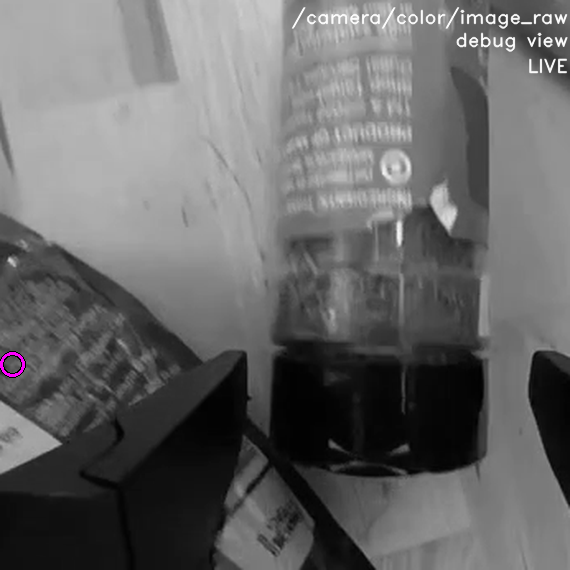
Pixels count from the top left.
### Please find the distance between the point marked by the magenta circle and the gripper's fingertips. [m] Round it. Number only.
0.08

